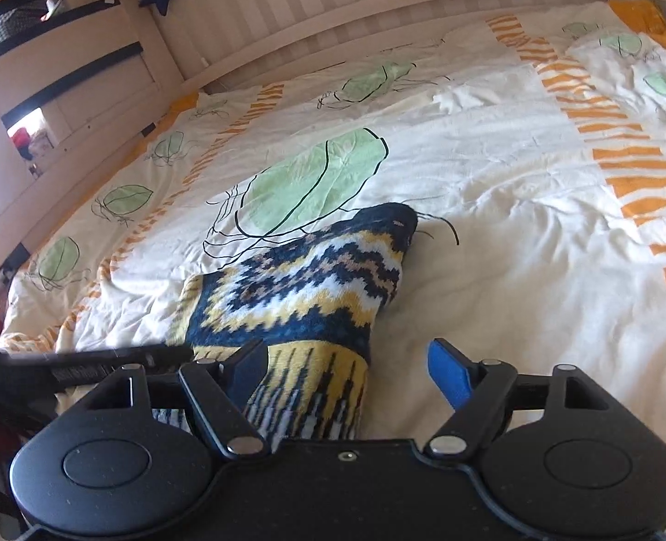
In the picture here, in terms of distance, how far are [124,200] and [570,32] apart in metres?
1.30

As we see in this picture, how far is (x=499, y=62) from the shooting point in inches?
22.80

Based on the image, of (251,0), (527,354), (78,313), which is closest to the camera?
(527,354)

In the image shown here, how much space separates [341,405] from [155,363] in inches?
4.21

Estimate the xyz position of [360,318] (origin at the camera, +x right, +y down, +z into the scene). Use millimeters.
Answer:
(16, 28, 201)

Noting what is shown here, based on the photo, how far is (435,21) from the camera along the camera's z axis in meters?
0.91

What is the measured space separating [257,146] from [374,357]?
0.65 metres

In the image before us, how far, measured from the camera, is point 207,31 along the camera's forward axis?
114.1 cm

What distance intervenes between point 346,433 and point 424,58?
969 millimetres

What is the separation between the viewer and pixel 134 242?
640 mm

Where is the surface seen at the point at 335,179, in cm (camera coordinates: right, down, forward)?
(0.4, -12.6, 46.9)

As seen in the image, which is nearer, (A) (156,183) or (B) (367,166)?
(B) (367,166)

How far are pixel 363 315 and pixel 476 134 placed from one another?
0.33 metres

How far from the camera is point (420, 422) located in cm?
17.3

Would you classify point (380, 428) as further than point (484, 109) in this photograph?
No

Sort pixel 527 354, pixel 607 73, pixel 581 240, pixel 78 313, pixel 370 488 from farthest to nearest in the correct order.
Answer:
pixel 78 313
pixel 607 73
pixel 581 240
pixel 527 354
pixel 370 488

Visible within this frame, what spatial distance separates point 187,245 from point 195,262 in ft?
0.27

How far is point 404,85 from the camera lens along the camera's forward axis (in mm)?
677

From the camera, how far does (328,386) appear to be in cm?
16.9

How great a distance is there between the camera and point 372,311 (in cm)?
20.9

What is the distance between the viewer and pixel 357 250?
0.798 feet

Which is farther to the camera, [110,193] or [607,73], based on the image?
[110,193]

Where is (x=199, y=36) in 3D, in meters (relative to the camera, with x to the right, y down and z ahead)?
(-0.594, -1.010, 1.158)
